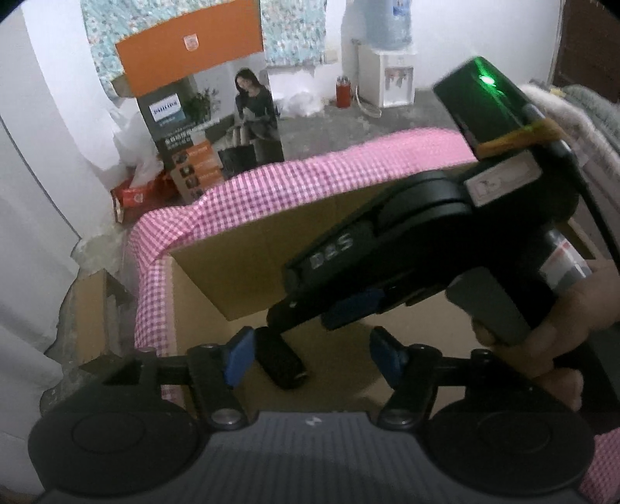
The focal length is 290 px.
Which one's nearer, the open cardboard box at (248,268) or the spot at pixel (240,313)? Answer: The open cardboard box at (248,268)
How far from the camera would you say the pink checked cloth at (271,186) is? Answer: 364 mm
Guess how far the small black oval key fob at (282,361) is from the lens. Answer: 226 mm
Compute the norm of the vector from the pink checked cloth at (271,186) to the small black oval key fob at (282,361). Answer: 228 mm
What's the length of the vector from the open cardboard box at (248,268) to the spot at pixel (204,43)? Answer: 832 mm
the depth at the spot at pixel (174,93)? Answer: 717 mm
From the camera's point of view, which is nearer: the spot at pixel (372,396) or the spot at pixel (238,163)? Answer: The spot at pixel (372,396)
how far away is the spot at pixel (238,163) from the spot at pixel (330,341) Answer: 965 mm
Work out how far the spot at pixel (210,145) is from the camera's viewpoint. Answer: 927 mm
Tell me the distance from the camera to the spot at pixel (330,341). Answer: 247 mm
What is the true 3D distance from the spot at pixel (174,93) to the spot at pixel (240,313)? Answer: 826 mm
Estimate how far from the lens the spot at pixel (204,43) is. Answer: 634 mm
